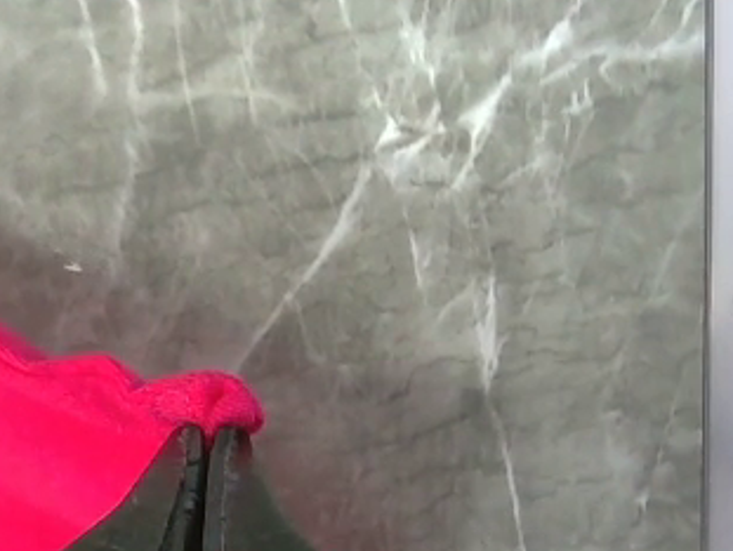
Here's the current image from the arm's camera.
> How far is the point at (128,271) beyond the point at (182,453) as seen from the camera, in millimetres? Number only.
139
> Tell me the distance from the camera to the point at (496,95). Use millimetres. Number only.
272
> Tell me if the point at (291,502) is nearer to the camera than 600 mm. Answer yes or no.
yes
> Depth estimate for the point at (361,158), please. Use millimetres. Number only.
270
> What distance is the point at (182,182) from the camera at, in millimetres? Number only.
269
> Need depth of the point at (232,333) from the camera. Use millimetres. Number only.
266
